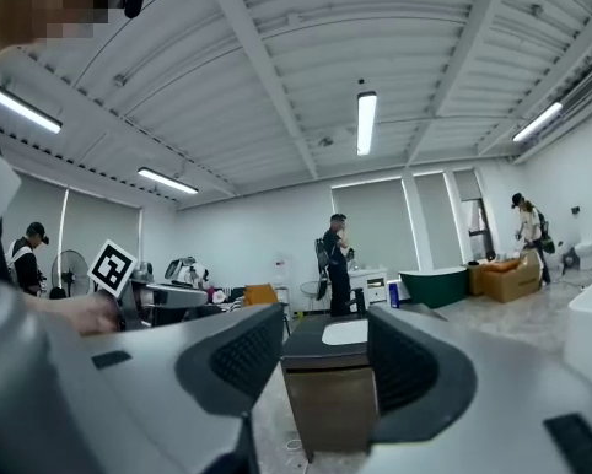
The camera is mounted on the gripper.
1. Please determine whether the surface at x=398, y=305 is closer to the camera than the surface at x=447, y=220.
Yes
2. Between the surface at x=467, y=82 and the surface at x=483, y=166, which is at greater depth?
The surface at x=483, y=166
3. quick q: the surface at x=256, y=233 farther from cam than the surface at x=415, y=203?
Yes
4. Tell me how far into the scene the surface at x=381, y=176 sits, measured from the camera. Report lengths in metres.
3.53 m
